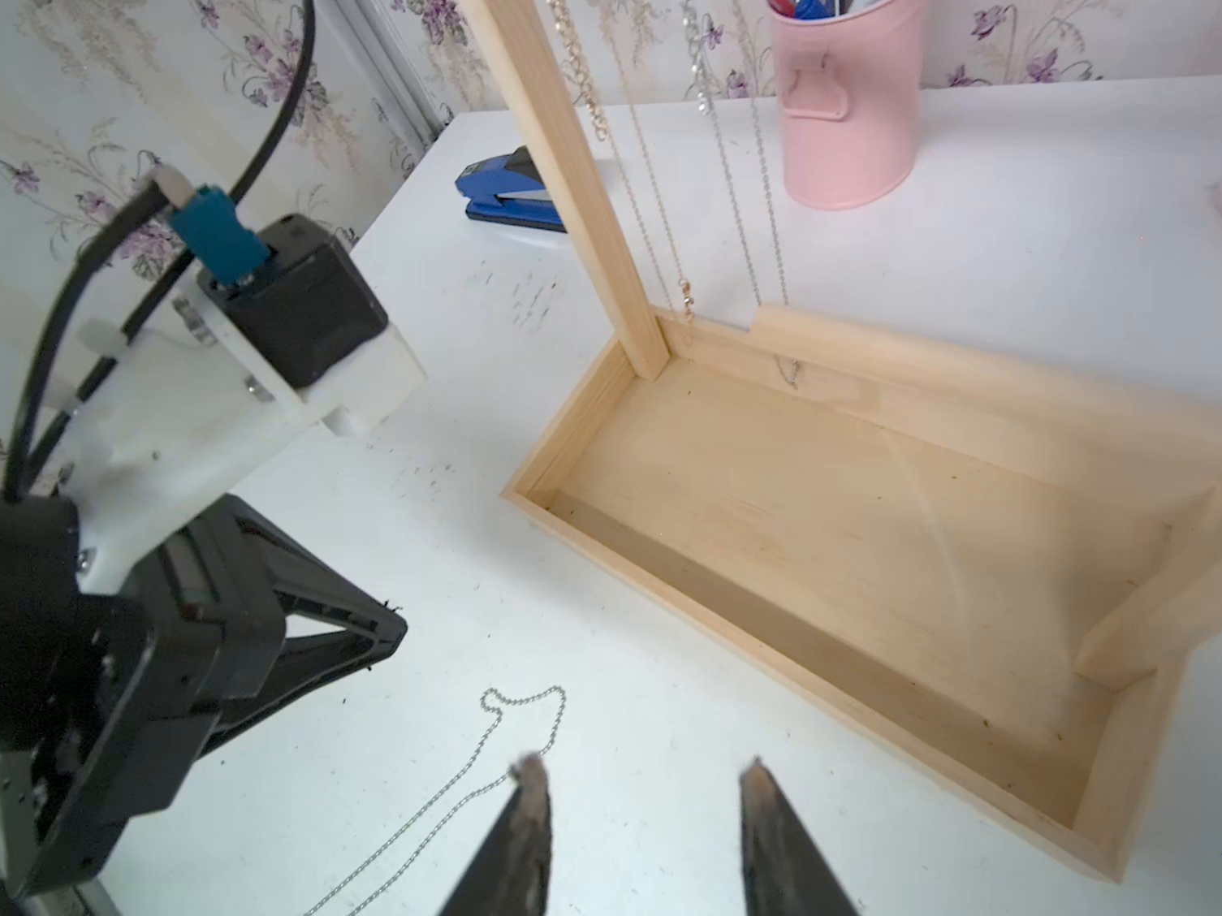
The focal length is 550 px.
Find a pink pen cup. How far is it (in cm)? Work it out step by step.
Location: (848, 62)
Edges: (782, 111), (917, 100)
Apparent span = √((917 - 782)² + (111 - 100)²) = 135 px
Real span ≈ 8.4 cm
Depth = focal length · real span / apparent span = 550 · 8.4 / 135 = 34.2 cm
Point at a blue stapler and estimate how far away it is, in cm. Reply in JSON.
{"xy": [502, 187], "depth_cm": 48.6}
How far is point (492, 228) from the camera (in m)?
0.523
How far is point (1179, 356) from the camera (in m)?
0.272
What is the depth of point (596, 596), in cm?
31.4
